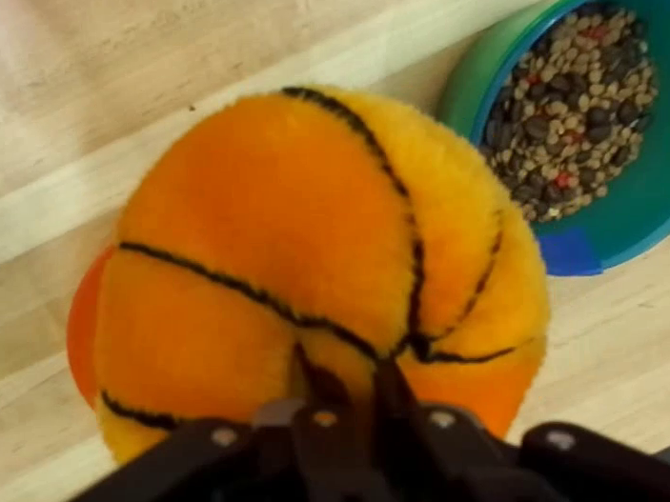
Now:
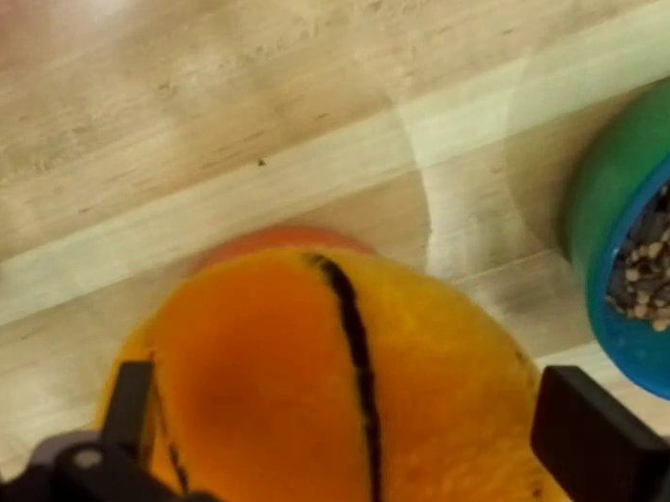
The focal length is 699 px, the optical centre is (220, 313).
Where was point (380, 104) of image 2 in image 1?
[285, 52]
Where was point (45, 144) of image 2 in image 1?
[3, 99]
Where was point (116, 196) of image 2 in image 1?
[68, 146]
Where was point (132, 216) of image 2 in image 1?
[83, 164]
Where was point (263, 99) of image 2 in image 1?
[190, 51]
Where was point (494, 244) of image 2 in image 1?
hidden
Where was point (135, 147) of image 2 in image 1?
[84, 98]
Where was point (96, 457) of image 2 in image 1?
on the gripper
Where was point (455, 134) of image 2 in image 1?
[345, 76]
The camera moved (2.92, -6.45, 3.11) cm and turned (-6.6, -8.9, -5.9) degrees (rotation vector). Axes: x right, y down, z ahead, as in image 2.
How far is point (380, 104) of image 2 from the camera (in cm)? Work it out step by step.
Same point in image 1: (285, 52)
Lens distortion: small
Corrected for the turn = (285, 52) rotated by (6.6, 8.9, 5.9) degrees = (437, -39)
Parallax in y = -39 - 104 = -143 px
Pixels from centre = -39 - 313 = -352 px
Depth = (focal length * move down - pixels from centre * move ahead) / parallax = (699 * (-6.45) - (-352) * 3.11) / (-143) = (-4508.55 - (-1094.72)) / (-143) = -3413.83 / (-143) = 23.9 cm
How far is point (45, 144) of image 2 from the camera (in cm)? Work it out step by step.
Same point in image 1: (3, 99)
Lens distortion: small
Corrected for the turn = (3, 99) rotated by (6.6, 8.9, 5.9) degrees = (138, 0)
Parallax in y = 0 - 144 = -144 px
Pixels from centre = 0 - 313 = -313 px
Depth = (focal length * move down - pixels from centre * move ahead) / parallax = (699 * (-6.45) - (-313) * 3.11) / (-144) = (-4508.55 - (-973.43)) / (-144) = -3535.12 / (-144) = 24.5 cm
